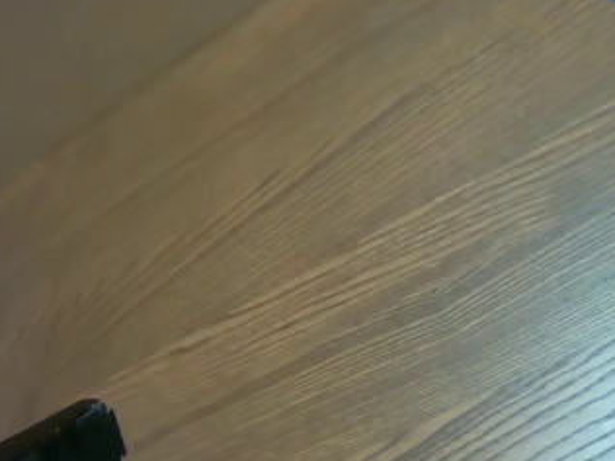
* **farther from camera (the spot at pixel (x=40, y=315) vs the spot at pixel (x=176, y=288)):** the spot at pixel (x=40, y=315)
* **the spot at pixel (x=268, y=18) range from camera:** 0.751 meters
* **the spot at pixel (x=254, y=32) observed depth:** 0.754 meters
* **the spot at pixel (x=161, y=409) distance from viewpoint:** 0.612 meters
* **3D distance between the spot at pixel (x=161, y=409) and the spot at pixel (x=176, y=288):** 0.116 meters
